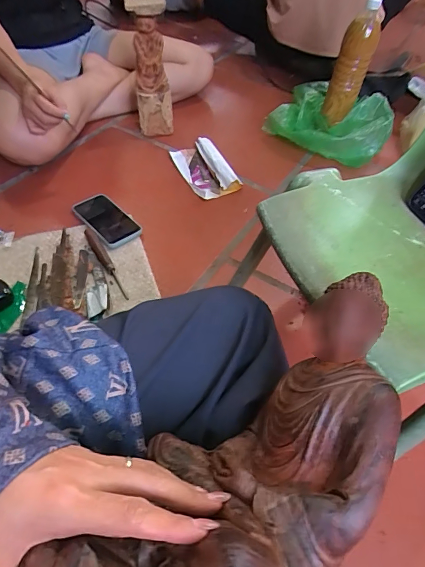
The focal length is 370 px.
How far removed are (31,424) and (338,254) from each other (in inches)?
12.98

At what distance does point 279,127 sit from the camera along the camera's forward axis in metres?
0.942

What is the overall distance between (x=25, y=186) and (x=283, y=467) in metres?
0.805

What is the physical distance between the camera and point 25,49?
89.5cm

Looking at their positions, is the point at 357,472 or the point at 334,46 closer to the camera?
the point at 357,472

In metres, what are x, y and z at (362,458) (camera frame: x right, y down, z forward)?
(0.098, 0.114, 0.247)

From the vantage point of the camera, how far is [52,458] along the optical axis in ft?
0.758

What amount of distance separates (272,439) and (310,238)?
0.727 feet

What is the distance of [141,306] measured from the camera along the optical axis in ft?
1.346

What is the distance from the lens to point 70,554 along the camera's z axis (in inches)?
7.92

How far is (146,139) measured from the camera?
38.81 inches

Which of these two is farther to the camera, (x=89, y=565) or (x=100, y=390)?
(x=100, y=390)

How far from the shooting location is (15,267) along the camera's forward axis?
2.285ft

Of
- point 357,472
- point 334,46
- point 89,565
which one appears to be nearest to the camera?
point 89,565

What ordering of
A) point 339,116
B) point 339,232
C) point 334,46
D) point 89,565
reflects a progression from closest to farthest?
point 89,565, point 339,232, point 339,116, point 334,46

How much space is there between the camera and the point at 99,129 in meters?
0.992

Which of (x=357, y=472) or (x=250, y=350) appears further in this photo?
(x=250, y=350)

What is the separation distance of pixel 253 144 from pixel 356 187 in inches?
22.62

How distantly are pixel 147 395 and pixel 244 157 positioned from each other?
825 mm

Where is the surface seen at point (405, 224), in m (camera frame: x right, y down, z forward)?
(0.244, -0.075, 0.466)

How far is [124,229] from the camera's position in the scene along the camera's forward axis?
749mm

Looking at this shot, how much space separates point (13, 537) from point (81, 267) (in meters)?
0.537

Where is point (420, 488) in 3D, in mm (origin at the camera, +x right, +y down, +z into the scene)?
(277, 273, 504)
